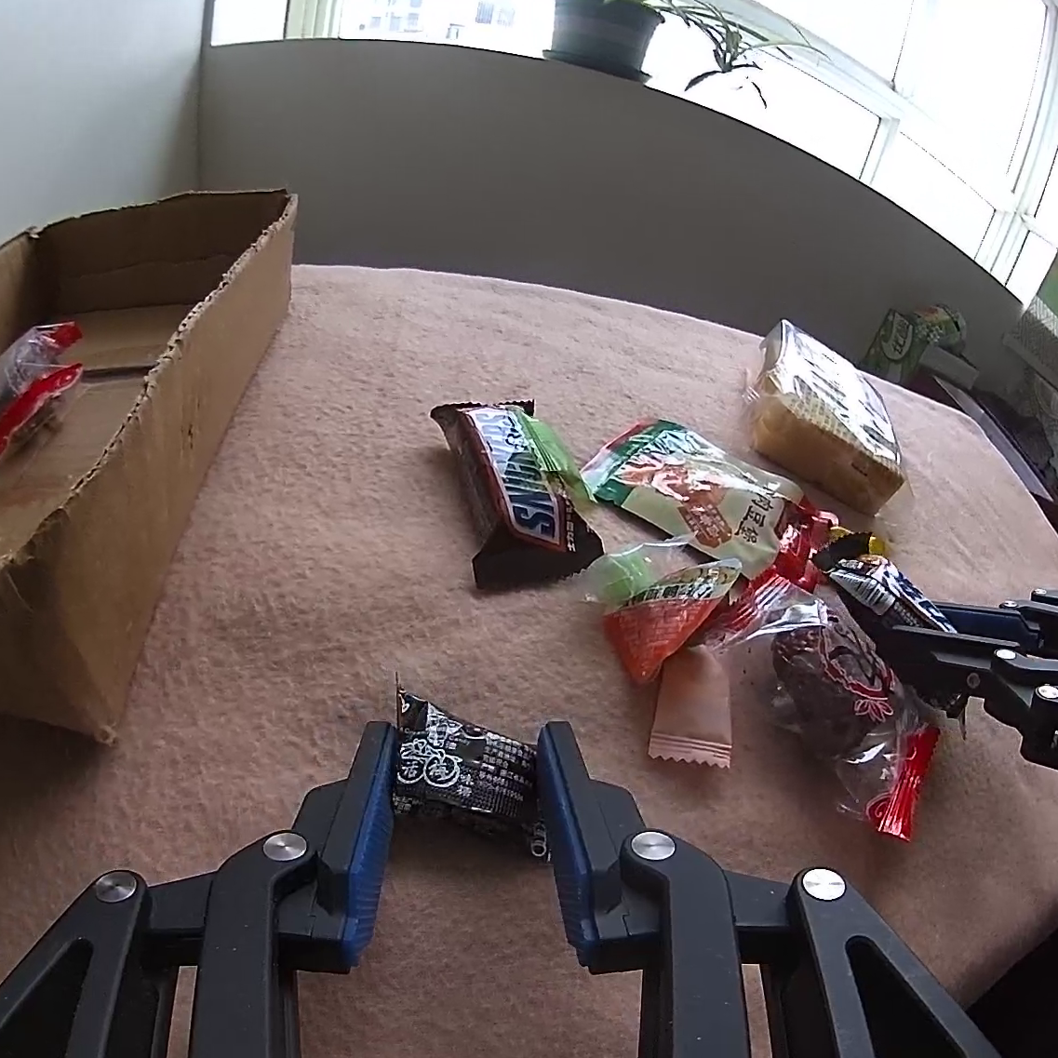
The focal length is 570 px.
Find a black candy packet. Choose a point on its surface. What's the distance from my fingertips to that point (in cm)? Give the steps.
Where the fingertips would meet: pixel (468, 740), depth ≈ 13.1 cm
Black candy packet: pixel (466, 771), depth ≈ 10.8 cm
Forward = object depth − fingertip depth = 10.8 − 13.1 = -2.3 cm
Right of the fingertips ≈ 0.0 cm
Down from the fingertips ≈ 0.0 cm
Distance = √(forward² + right² + down²) = √((-2.3)² + 0.0² + 0.0²) = 2.3 cm
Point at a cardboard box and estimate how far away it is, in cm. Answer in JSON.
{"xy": [11, 591], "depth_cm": 7.2}
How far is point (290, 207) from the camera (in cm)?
19.9
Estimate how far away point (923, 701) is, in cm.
13.8
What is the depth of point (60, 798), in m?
0.100
